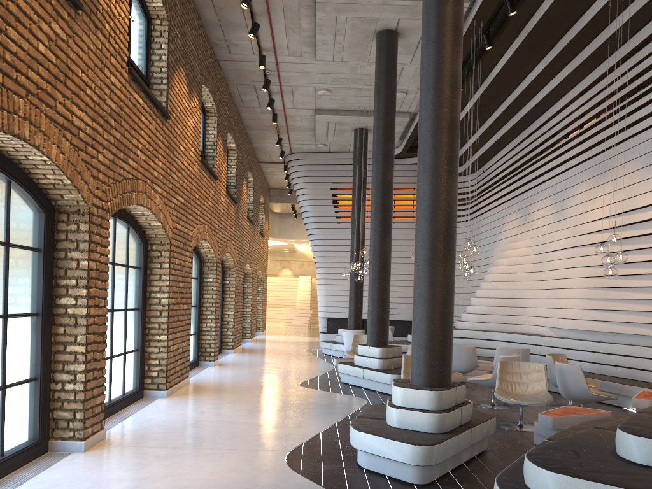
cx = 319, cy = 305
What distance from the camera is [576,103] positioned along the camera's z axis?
10.1m

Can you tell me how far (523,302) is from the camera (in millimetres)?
11556

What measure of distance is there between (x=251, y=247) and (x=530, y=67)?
1016 centimetres

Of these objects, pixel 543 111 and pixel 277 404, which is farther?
pixel 543 111

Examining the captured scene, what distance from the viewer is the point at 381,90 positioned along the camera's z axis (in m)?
9.39

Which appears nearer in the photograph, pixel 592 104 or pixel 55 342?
pixel 55 342

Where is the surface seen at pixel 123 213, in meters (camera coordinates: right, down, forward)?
(-2.42, -1.13, 6.92)

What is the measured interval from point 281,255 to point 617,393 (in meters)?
31.6

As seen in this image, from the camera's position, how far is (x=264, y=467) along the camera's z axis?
4.85 m

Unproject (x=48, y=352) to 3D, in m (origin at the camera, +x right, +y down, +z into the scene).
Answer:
(-2.45, 0.43, 5.08)

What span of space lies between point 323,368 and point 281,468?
7.21 metres

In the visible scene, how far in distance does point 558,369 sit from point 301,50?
739cm

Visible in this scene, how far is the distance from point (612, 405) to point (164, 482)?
6.97 m

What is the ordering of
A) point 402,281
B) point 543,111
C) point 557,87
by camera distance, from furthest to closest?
point 402,281 > point 543,111 > point 557,87

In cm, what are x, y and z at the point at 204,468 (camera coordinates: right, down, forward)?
(-97, 138, 475)

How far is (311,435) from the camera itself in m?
6.01

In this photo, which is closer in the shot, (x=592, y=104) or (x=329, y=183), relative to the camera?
(x=592, y=104)

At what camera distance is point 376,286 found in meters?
9.41

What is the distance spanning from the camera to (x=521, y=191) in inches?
486

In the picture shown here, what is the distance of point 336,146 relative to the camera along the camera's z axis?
55.9 feet

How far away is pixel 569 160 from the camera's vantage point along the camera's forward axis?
10.2 meters

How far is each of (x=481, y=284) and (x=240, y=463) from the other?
30.7 ft

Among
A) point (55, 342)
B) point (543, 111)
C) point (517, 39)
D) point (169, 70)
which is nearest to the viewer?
point (55, 342)
